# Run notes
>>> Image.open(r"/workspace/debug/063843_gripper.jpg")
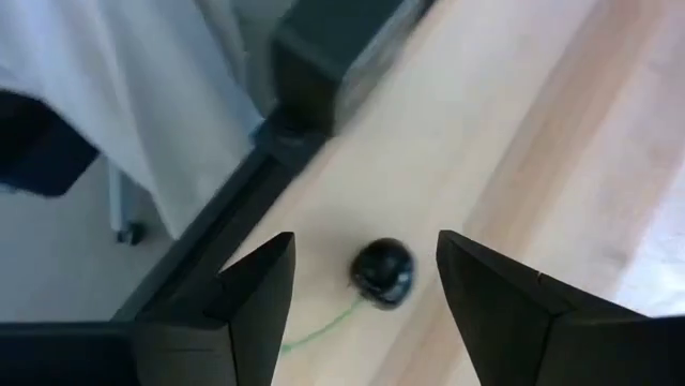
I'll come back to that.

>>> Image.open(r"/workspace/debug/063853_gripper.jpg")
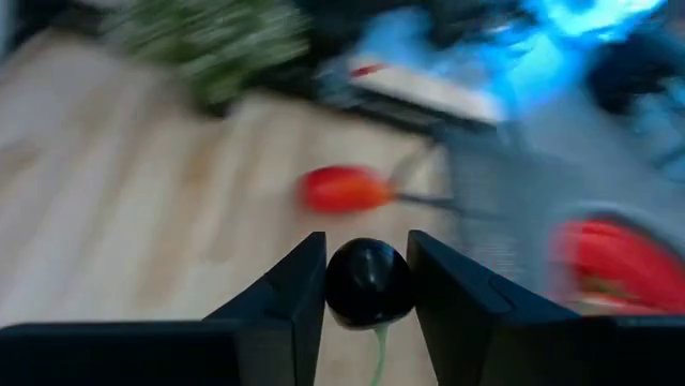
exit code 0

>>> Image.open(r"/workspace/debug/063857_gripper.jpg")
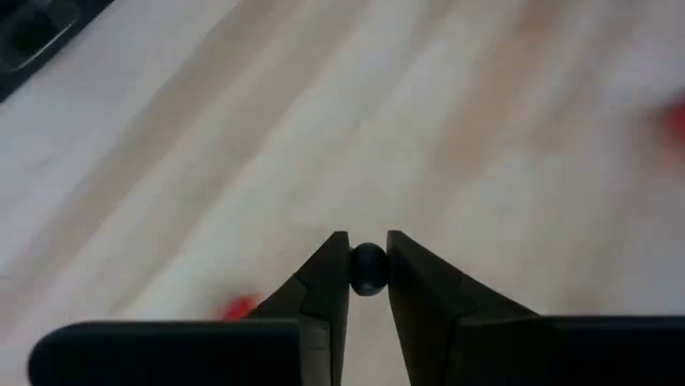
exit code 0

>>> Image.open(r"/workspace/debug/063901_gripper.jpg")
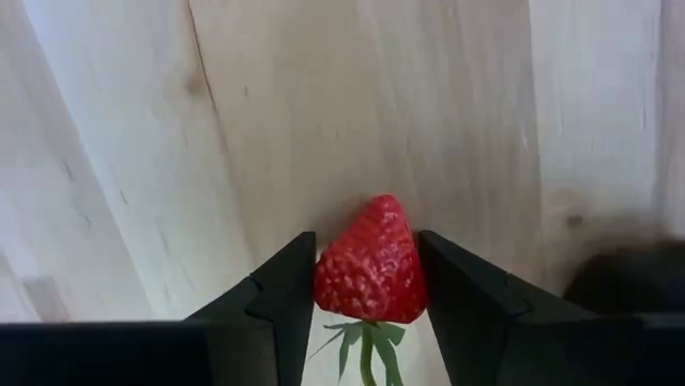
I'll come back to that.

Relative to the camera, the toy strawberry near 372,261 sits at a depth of 4 inches.
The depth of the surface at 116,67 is 4 inches.
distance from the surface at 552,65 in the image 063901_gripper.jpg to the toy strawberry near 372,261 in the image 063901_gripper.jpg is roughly 3 inches
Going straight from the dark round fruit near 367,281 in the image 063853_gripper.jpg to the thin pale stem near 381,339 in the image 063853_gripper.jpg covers 13 inches.
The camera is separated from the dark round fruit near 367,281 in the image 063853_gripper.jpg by 4 inches.
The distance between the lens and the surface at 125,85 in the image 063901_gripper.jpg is 4 inches.
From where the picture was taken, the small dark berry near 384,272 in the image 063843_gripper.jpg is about 5 inches away.
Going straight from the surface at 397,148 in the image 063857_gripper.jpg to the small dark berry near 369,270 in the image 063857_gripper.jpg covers 6 inches.
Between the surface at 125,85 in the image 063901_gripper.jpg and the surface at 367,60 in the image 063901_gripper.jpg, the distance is 3 inches.
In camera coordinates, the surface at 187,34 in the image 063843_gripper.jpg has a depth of 6 inches.
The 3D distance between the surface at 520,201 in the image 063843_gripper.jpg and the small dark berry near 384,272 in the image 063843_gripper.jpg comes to 3 inches.
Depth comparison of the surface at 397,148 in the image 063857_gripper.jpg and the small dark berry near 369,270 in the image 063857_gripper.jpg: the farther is the surface at 397,148 in the image 063857_gripper.jpg.
